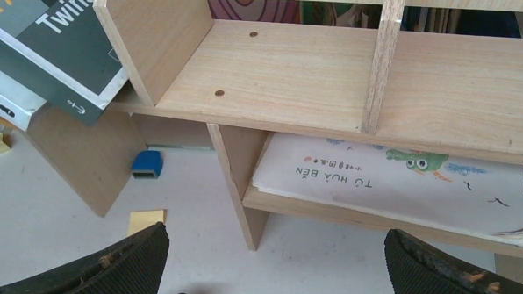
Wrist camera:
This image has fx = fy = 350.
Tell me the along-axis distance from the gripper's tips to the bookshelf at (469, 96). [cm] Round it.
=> 15 centimetres
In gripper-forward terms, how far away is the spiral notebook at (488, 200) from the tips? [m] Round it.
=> 0.13 metres
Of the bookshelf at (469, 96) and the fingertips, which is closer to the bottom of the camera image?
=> the fingertips
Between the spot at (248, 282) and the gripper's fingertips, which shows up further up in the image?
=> the gripper's fingertips
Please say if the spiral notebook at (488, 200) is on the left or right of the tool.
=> right
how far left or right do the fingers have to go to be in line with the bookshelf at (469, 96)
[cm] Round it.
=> 15 centimetres right
